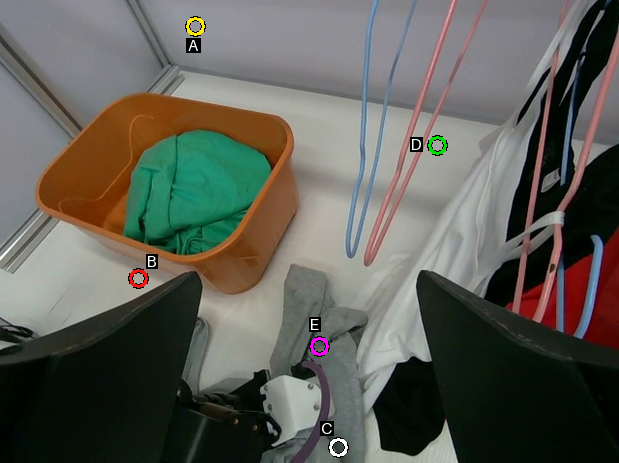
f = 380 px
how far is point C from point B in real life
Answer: About 440 millimetres.
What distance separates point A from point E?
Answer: About 798 millimetres.
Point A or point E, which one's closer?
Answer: Point E.
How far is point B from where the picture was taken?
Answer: About 668 millimetres.
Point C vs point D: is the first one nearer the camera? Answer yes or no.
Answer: Yes.
